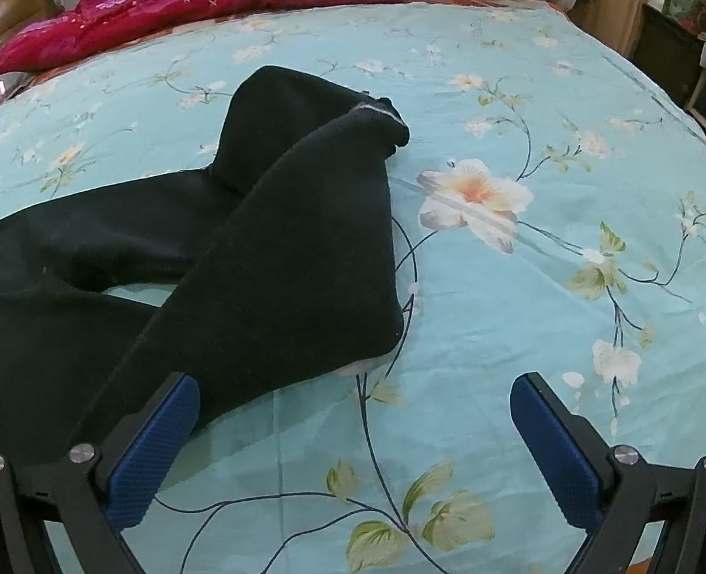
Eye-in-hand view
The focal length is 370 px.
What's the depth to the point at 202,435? 18.9cm.
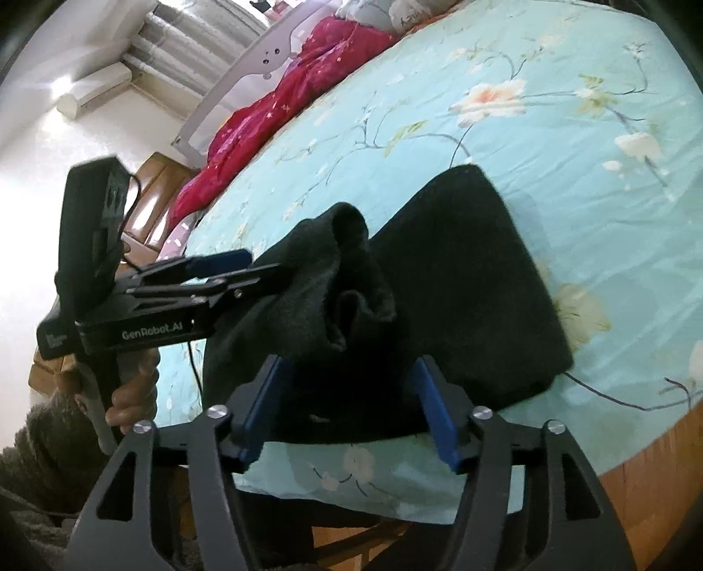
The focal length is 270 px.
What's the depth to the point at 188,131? 145.6cm.
